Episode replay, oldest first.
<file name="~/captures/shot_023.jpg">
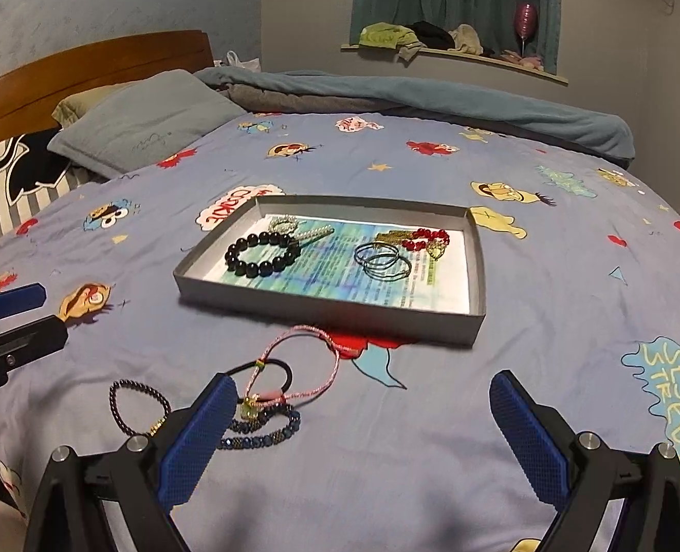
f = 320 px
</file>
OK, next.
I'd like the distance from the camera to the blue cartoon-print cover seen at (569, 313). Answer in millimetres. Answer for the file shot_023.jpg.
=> Approximately 255mm.
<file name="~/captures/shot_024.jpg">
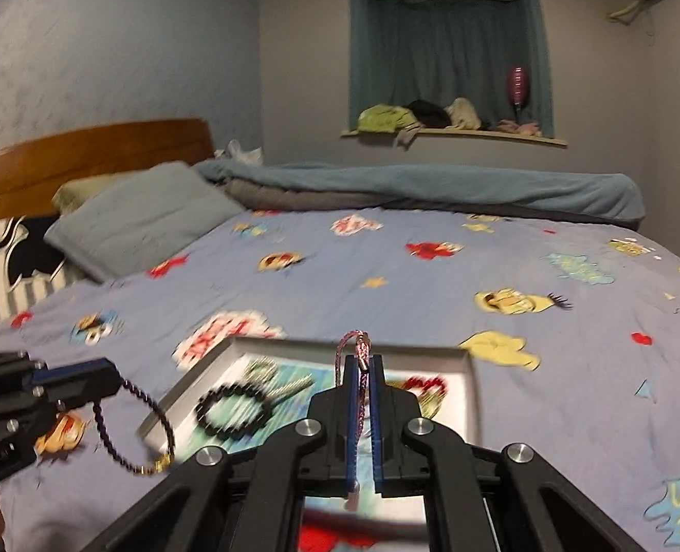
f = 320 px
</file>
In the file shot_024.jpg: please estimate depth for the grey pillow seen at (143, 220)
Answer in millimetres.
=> The grey pillow seen at (143, 220) sits about 844mm away.
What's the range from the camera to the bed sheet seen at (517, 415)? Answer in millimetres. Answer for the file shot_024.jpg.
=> The depth is 241mm.
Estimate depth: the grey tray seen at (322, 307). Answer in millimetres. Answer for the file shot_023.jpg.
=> About 253mm from the camera.
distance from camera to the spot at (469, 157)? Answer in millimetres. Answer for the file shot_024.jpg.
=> Maybe 1950mm.
